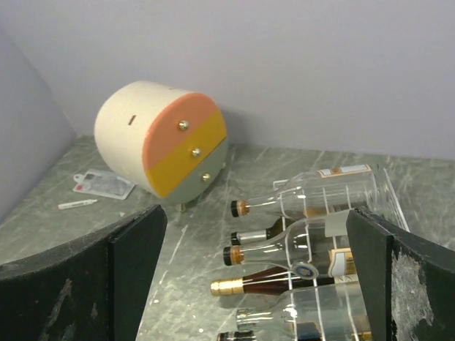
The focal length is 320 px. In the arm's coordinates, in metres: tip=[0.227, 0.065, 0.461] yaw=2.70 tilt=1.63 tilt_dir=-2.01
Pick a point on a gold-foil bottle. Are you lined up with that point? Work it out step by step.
Gold-foil bottle: pixel (274, 281)
Where the gripper would land, going straight down: below the picture
Offset right in the picture ~ -0.033 m
Offset up in the picture ~ 0.154 m
Picture right, in the arm's axes = (cos(yaw), sin(yaw)) = (cos(2.70), sin(2.70)) = (-0.904, 0.427)
Picture up, in the arm's axes = (-sin(yaw), cos(yaw)) = (-0.427, -0.904)
Move = offset right * picture right + offset up * picture up = -0.033 * (-0.904, 0.427) + 0.154 * (-0.427, -0.904) = (-0.036, -0.153) m
Target = tip + move = (0.227, 0.065) + (-0.036, -0.153) = (0.191, -0.088) m
Length of the move = sqrt((-0.036)**2 + (-0.153)**2) = 0.157 m
Lined up (within 0.02 m)? 0.157 >= 0.02, so no
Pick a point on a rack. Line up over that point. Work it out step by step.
Rack: pixel (390, 201)
Where the gripper would land, going straight down: below the picture
Offset right in the picture ~ 0.163 m
Offset up in the picture ~ 0.223 m
Picture right, in the arm's axes = (cos(yaw), sin(yaw)) = (cos(2.70), sin(2.70)) = (-0.904, 0.427)
Picture up, in the arm's axes = (-sin(yaw), cos(yaw)) = (-0.427, -0.904)
Move = offset right * picture right + offset up * picture up = 0.163 * (-0.904, 0.427) + 0.223 * (-0.427, -0.904) = (-0.243, -0.132) m
Target = tip + move = (0.227, 0.065) + (-0.243, -0.132) = (-0.016, -0.067) m
Length of the move = sqrt((-0.243)**2 + (-0.132)**2) = 0.277 m
Lined up before the move (within 0.02 m)? 0.277 >= 0.02, so no
